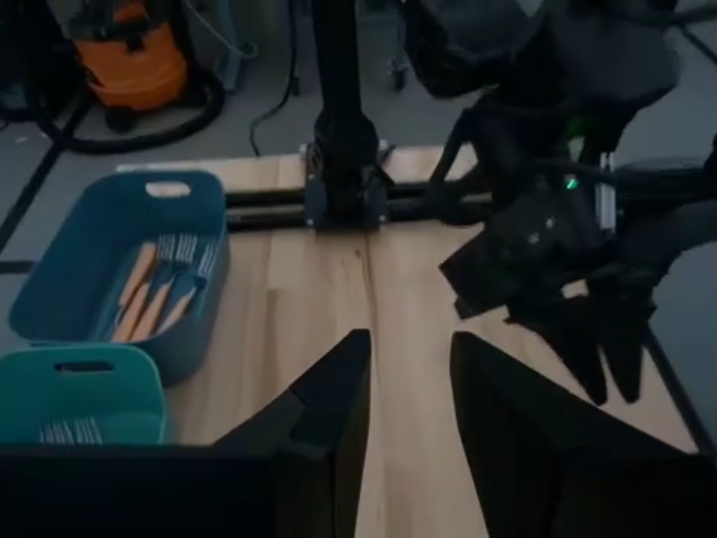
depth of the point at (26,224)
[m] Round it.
2.06 m
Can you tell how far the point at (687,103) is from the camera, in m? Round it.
2.58 m
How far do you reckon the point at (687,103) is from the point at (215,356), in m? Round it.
2.98 m
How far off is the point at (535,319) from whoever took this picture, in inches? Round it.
12 in
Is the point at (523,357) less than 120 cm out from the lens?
yes
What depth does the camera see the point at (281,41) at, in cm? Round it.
318 cm
